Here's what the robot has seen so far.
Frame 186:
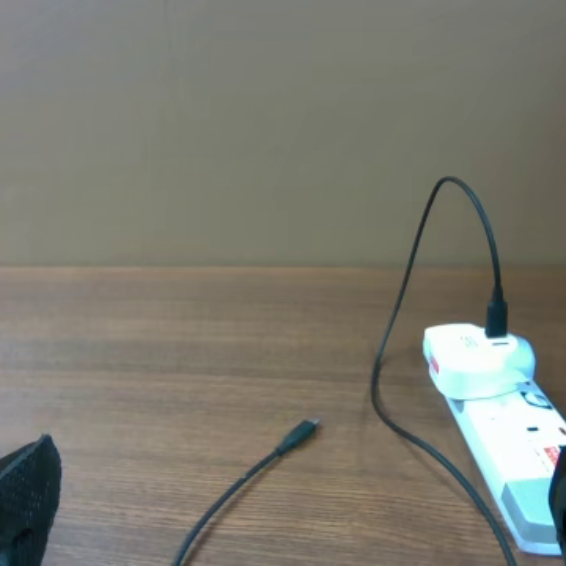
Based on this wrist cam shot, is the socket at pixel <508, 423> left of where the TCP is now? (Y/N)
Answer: N
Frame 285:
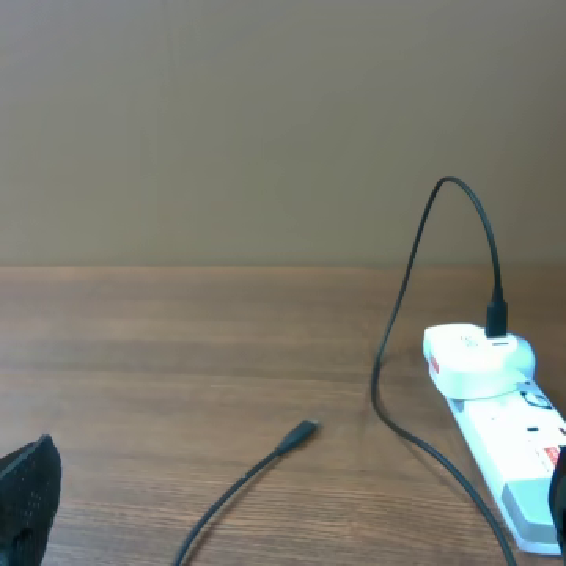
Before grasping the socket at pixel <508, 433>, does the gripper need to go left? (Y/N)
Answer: N
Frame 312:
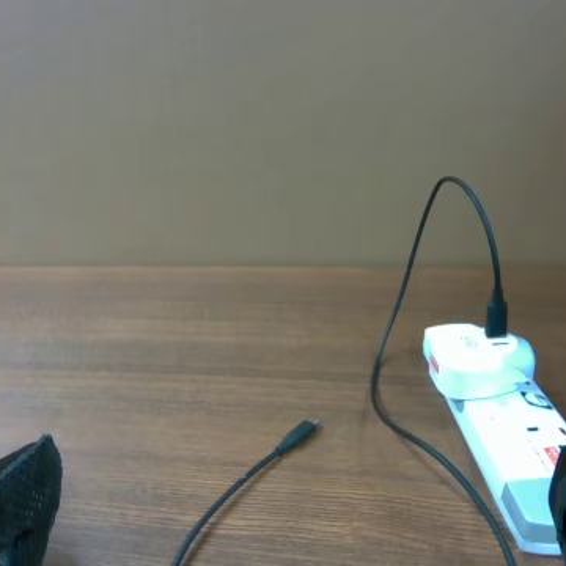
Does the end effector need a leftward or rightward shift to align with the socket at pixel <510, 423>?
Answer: right
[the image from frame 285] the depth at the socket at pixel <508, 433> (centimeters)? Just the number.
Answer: 32.1
